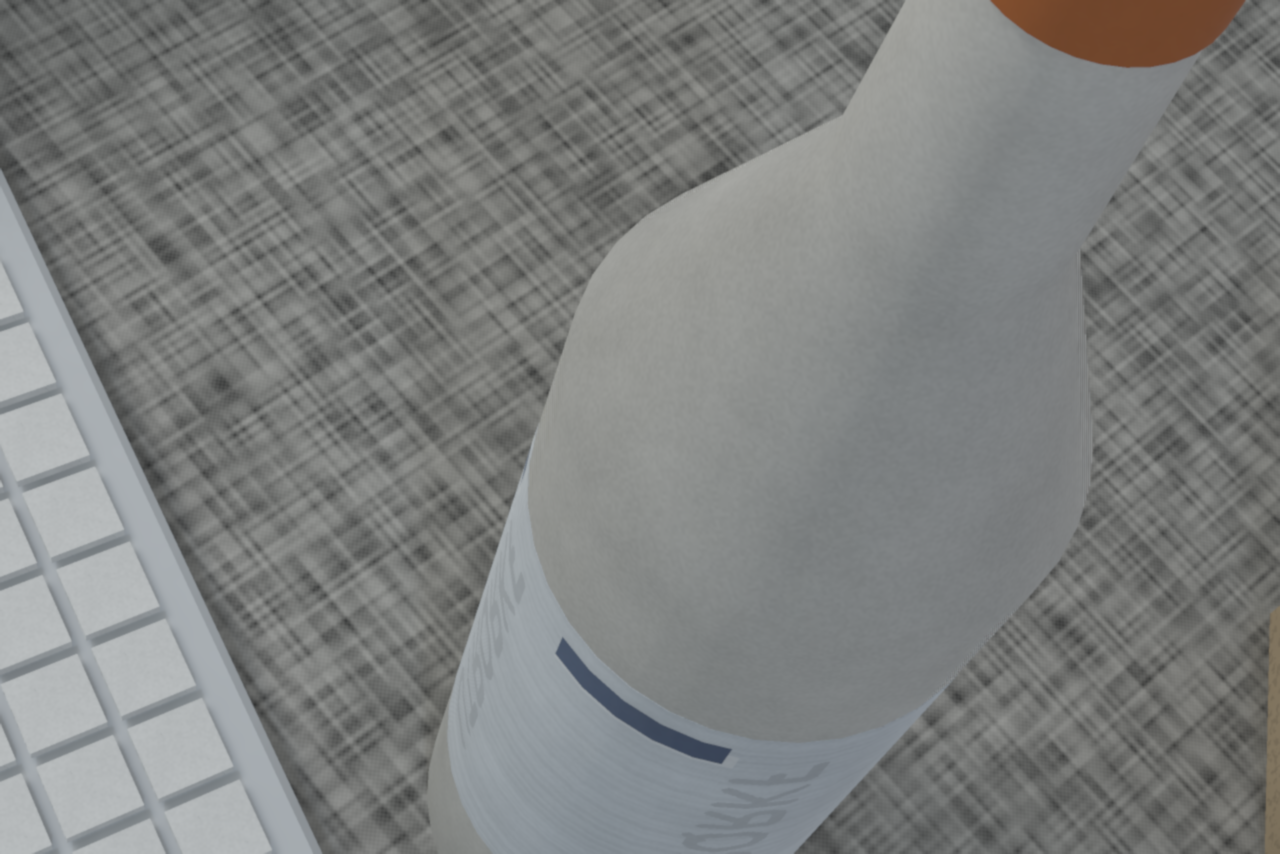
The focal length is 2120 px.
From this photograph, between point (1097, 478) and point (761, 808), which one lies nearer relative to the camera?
point (761, 808)

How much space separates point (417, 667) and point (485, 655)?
102mm

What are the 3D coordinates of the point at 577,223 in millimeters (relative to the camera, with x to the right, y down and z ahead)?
(-15, -50, 524)

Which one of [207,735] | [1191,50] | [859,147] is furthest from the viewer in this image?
[207,735]

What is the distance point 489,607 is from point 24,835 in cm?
12.0

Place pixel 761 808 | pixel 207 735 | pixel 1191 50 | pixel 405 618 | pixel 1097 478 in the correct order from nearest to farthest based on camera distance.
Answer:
pixel 1191 50 → pixel 761 808 → pixel 207 735 → pixel 405 618 → pixel 1097 478

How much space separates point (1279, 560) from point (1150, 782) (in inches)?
2.80

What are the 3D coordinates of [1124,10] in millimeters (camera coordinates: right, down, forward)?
(45, -38, 196)

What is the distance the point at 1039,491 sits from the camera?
274mm

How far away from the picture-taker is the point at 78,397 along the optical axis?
462mm

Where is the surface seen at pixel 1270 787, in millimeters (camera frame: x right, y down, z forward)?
(144, 83, 486)

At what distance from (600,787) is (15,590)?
0.154 m

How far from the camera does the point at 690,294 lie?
0.267 m

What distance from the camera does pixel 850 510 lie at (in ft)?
0.862

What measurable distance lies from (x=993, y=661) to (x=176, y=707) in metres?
0.185

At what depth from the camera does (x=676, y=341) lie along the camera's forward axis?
268 mm

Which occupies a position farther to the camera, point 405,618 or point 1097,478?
point 1097,478

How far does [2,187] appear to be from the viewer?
1.582ft

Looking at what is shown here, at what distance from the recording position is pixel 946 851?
0.468 metres

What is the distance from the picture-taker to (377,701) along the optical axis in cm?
45.8

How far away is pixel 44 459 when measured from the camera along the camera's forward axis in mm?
451

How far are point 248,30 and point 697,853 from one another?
26.4 centimetres
